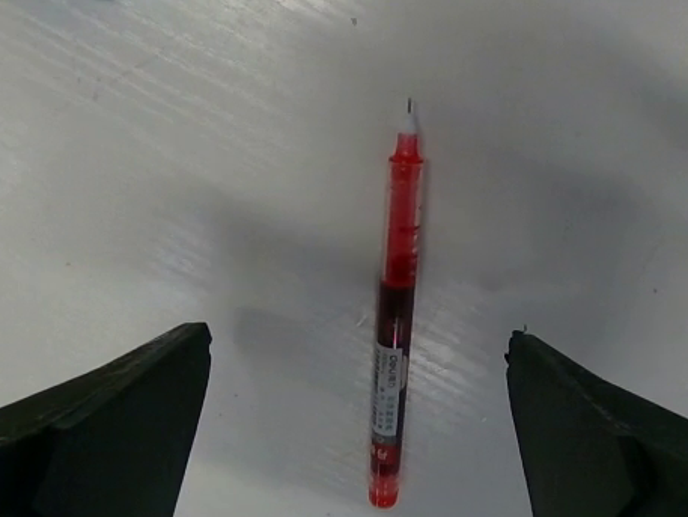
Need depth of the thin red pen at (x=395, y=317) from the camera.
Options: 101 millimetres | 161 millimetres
161 millimetres
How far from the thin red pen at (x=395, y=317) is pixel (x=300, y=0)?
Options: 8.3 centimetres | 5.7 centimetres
8.3 centimetres
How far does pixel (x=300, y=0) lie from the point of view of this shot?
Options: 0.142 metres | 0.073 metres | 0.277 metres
0.142 metres
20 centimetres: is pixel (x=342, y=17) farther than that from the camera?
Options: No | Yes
No
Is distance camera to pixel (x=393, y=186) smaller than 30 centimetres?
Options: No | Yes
Yes
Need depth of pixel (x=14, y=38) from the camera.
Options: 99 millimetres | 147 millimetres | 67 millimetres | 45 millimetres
147 millimetres
